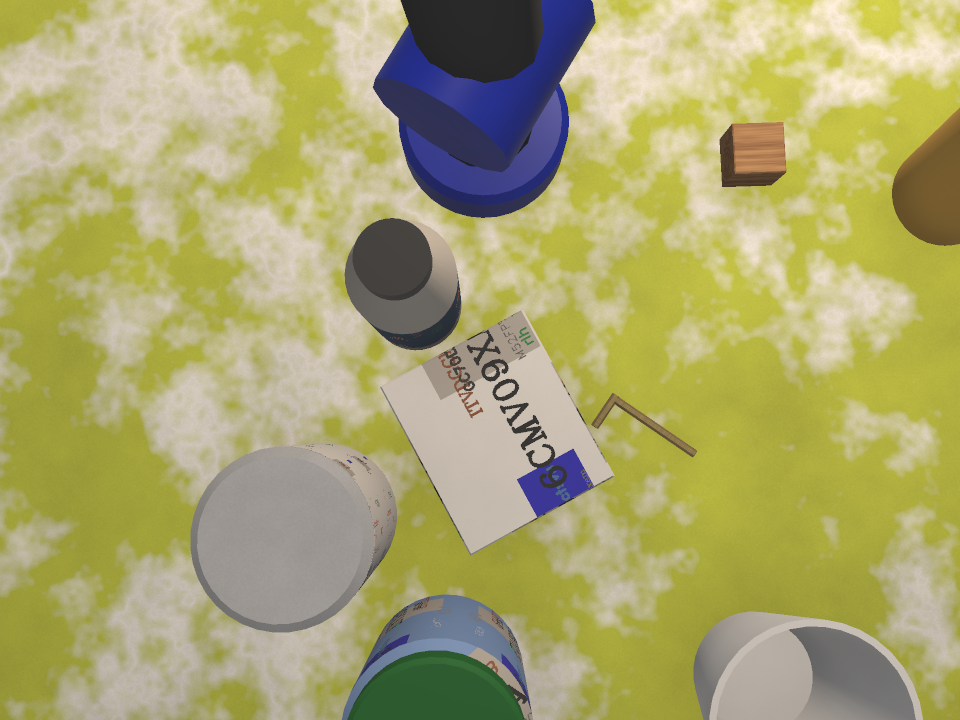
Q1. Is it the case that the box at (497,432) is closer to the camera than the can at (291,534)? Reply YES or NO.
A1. NO

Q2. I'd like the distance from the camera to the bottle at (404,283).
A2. 35.3 centimeters

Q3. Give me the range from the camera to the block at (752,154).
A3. 46.7 centimeters

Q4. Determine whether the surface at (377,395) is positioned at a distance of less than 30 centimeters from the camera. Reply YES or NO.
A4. NO

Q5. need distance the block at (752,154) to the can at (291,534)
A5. 29.0 centimeters

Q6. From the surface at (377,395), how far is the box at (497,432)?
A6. 7.2 centimeters

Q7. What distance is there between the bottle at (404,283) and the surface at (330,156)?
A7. 16.9 centimeters

